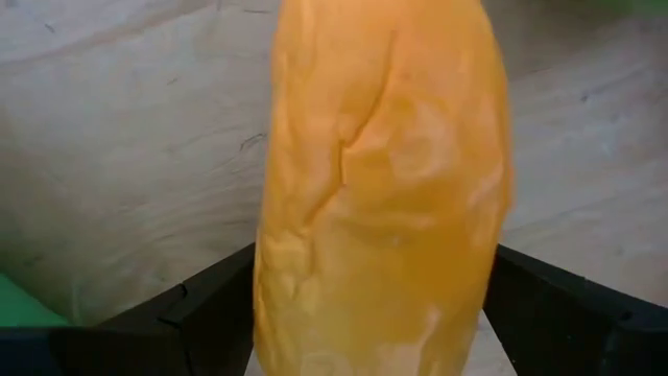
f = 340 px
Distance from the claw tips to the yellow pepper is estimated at 4.0 cm.
